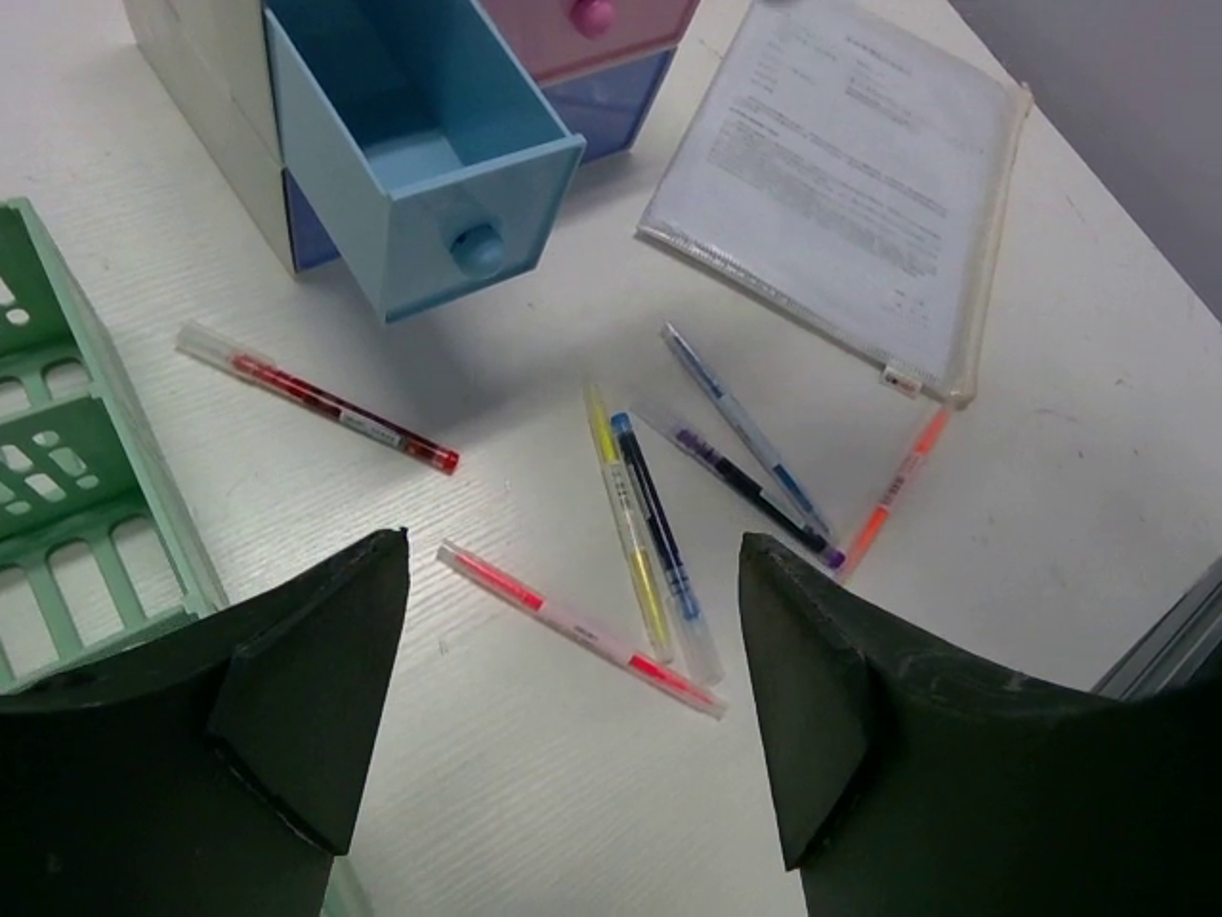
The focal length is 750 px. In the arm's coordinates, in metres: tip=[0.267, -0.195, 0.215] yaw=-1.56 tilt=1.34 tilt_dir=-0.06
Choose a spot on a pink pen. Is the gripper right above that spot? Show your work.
Pink pen: pixel (451, 554)
Where the gripper would land: (446, 696)
Gap right in the picture: about -0.004 m
Gap up in the picture: about 0.061 m
Picture right, in the arm's axes = (cos(yaw), sin(yaw)) = (cos(-1.56), sin(-1.56)) = (0.011, -1.000)
Picture up, in the arm's axes = (-sin(yaw), cos(yaw)) = (1.000, 0.011)
Move = gap right * picture right + gap up * picture up = -0.004 * (0.011, -1.000) + 0.061 * (1.000, 0.011) = (0.061, 0.005) m
Target = tip + move = (0.267, -0.195) + (0.061, 0.005) = (0.328, -0.190) m
Distance to move = sqrt(0.061^2 + 0.005^2) = 0.061 m
Lined up (within 0.02 m)? 0.061 >= 0.02, so no
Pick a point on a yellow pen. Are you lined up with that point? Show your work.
Yellow pen: pixel (634, 535)
Where the gripper would land: (446, 696)
Gap right in the picture: about 0.084 m
Gap up in the picture: about 0.080 m
Picture right, in the arm's axes = (cos(yaw), sin(yaw)) = (cos(-1.56), sin(-1.56)) = (0.011, -1.000)
Picture up, in the arm's axes = (-sin(yaw), cos(yaw)) = (1.000, 0.011)
Move = gap right * picture right + gap up * picture up = 0.084 * (0.011, -1.000) + 0.080 * (1.000, 0.011) = (0.081, -0.083) m
Target = tip + move = (0.267, -0.195) + (0.081, -0.083) = (0.348, -0.278) m
Distance to move = sqrt(0.081^2 + (-0.083)^2) = 0.116 m
Lined up (within 0.02 m)? 0.116 >= 0.02, so no
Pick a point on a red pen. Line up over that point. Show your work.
Red pen: pixel (205, 344)
Where the gripper would land: (446, 696)
Gap right in the picture: about -0.126 m
Gap up in the picture: about 0.148 m
Picture right, in the arm's axes = (cos(yaw), sin(yaw)) = (cos(-1.56), sin(-1.56)) = (0.011, -1.000)
Picture up, in the arm's axes = (-sin(yaw), cos(yaw)) = (1.000, 0.011)
Move = gap right * picture right + gap up * picture up = -0.126 * (0.011, -1.000) + 0.148 * (1.000, 0.011) = (0.147, 0.128) m
Target = tip + move = (0.267, -0.195) + (0.147, 0.128) = (0.414, -0.067) m
Distance to move = sqrt(0.147^2 + 0.128^2) = 0.195 m
Lined up before the move (within 0.02 m)? 0.195 >= 0.02, so no
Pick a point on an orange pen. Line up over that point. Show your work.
Orange pen: pixel (930, 434)
Where the gripper would land: (446, 696)
Gap right in the picture: about 0.276 m
Gap up in the picture: about 0.166 m
Picture right, in the arm's axes = (cos(yaw), sin(yaw)) = (cos(-1.56), sin(-1.56)) = (0.011, -1.000)
Picture up, in the arm's axes = (-sin(yaw), cos(yaw)) = (1.000, 0.011)
Move = gap right * picture right + gap up * picture up = 0.276 * (0.011, -1.000) + 0.166 * (1.000, 0.011) = (0.169, -0.274) m
Target = tip + move = (0.267, -0.195) + (0.169, -0.274) = (0.436, -0.469) m
Distance to move = sqrt(0.169^2 + (-0.274)^2) = 0.322 m
Lined up before the move (within 0.02 m)? 0.322 >= 0.02, so no
